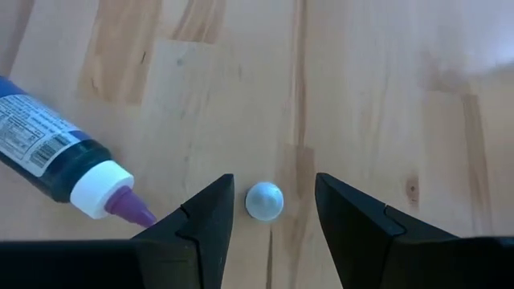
If the photo is flipped horizontally, on which side of the tiny pale round bead located at column 263, row 200 would the blue-liquid bottle located at column 55, row 160 appear: left or right?
right
In a left-right mirrored copy of the photo, which side of the tiny pale round bead located at column 263, row 200 is the blue-liquid bottle located at column 55, row 160 on, left or right?
right
